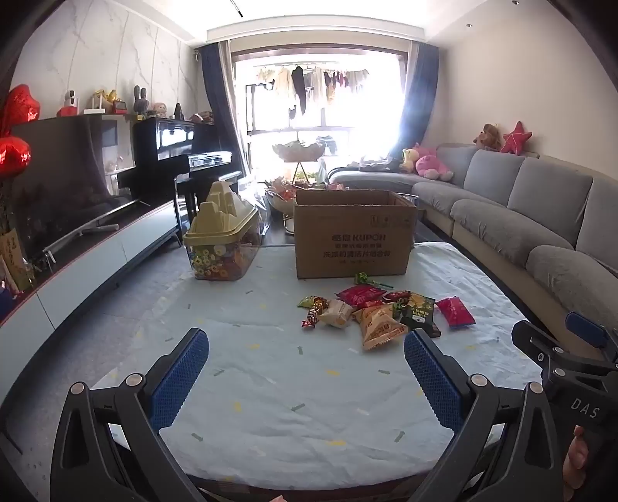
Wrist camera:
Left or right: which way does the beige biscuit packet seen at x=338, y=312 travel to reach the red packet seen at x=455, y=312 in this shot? Right.
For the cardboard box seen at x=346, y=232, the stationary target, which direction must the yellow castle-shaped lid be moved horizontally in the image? Right.
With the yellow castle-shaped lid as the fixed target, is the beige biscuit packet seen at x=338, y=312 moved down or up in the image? Up.
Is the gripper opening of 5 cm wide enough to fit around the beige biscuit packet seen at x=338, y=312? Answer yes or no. Yes.
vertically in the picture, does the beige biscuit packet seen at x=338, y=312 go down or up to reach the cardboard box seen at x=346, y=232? Up.
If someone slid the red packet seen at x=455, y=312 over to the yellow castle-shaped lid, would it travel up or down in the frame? Up.
